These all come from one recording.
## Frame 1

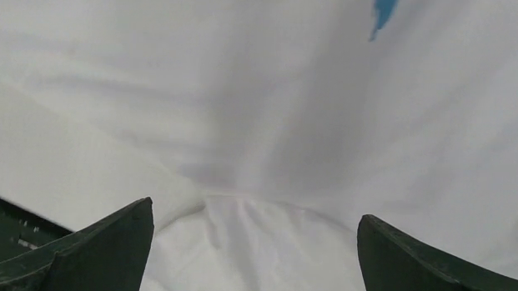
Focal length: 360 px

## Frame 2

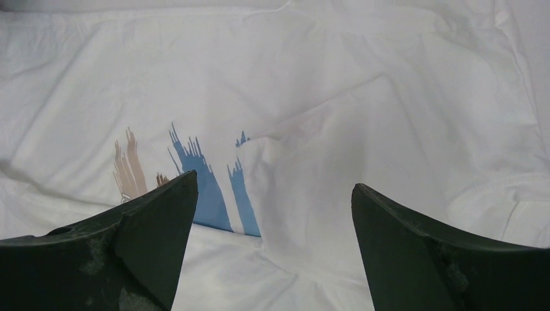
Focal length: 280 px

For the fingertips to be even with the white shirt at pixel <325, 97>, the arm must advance 123 millimeters.
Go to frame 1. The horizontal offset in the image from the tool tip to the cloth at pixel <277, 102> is 14 millimeters to the right.
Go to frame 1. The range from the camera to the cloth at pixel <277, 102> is 211 millimeters.
